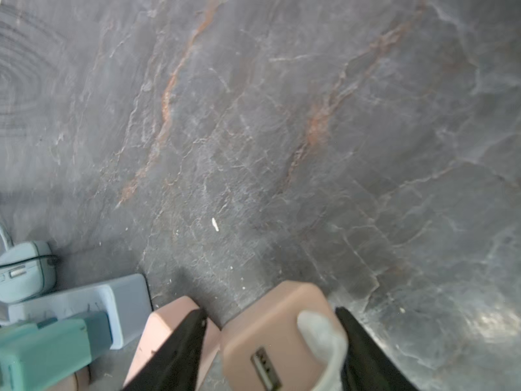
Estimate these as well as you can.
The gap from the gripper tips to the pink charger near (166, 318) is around 7.7 centimeters.
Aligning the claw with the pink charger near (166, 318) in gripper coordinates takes 6.4 centimeters to the left and 3.6 centimeters down.
